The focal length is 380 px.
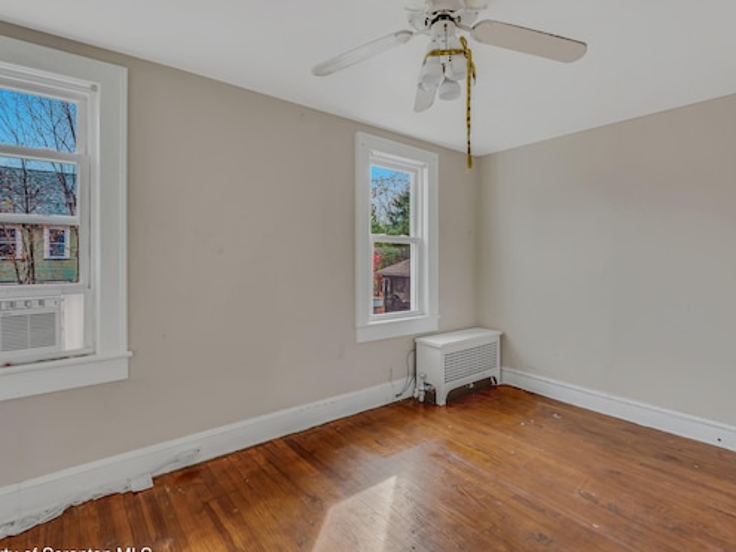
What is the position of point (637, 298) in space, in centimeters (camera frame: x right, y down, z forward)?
(210, 17, 299)

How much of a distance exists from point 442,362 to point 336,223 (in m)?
1.48

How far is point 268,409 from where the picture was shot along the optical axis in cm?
270

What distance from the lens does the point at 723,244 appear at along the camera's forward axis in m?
2.58

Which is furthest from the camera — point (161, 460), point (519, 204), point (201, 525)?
point (519, 204)

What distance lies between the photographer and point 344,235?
10.0ft

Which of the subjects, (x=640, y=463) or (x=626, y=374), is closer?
(x=640, y=463)

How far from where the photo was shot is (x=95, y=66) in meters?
2.01

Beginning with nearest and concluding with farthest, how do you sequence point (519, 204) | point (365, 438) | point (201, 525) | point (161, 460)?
point (201, 525) < point (161, 460) < point (365, 438) < point (519, 204)

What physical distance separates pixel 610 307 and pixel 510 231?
3.70 feet

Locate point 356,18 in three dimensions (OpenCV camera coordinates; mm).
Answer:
(-55, -1210, 1770)

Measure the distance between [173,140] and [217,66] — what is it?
514mm

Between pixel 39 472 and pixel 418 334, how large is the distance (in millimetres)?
2708

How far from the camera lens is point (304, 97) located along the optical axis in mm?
2662

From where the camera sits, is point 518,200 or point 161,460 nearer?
point 161,460

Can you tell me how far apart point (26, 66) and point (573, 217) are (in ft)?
12.5

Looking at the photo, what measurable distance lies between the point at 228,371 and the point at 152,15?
1992 millimetres

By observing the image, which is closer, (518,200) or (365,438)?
(365,438)

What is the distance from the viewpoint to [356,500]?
2050 millimetres

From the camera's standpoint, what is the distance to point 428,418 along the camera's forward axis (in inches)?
121

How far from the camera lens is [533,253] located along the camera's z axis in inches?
144

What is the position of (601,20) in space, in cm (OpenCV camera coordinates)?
(109, -120, 176)

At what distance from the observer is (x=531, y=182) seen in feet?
11.9
